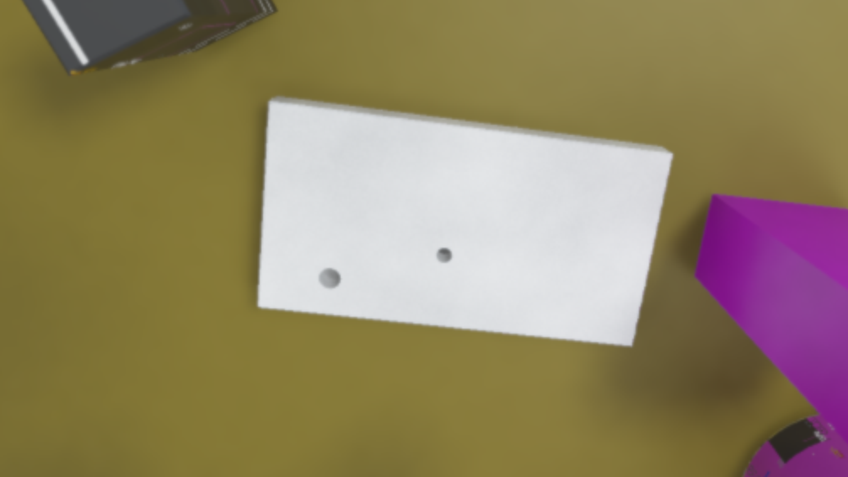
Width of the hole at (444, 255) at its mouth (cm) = 0.6
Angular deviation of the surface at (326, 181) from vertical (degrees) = 90
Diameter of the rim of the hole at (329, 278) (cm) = 0.7
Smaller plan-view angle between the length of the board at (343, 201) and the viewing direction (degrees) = 88
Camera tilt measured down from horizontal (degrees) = 73
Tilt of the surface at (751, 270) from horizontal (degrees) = 90
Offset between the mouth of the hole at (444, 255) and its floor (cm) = 1.0
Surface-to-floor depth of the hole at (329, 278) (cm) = 1.0
